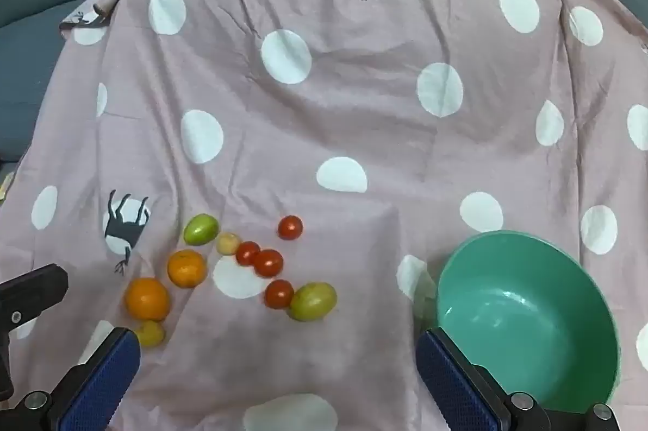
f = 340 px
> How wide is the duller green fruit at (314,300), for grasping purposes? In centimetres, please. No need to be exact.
Around 4 cm across.
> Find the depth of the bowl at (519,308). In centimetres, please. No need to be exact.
Estimated at 29 cm.
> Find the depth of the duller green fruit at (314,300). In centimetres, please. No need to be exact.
Estimated at 30 cm.
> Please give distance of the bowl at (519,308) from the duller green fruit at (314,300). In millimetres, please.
Roughly 231 mm.
